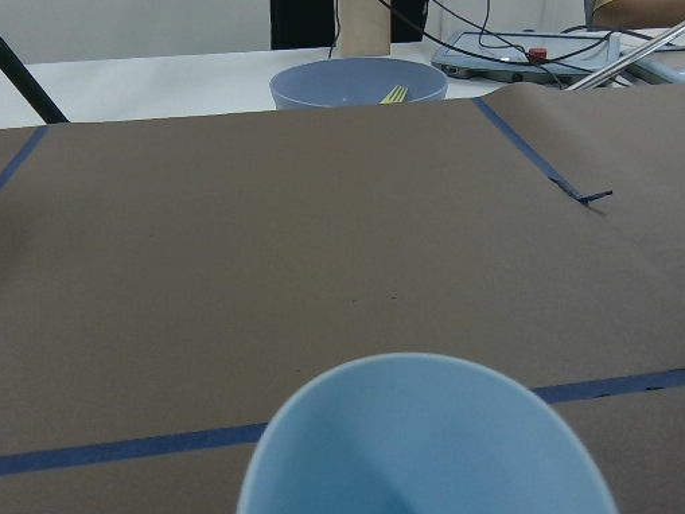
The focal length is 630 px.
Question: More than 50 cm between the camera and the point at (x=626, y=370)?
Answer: No

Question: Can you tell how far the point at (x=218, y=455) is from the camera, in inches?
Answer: Approximately 9.7 in.

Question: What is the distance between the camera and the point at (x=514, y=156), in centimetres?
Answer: Maybe 48.3 cm.

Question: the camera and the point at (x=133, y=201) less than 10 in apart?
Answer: No

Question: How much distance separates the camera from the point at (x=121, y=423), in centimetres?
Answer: It's roughly 26.2 cm from the lens.

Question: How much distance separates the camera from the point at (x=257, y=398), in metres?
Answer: Maybe 0.271 m.

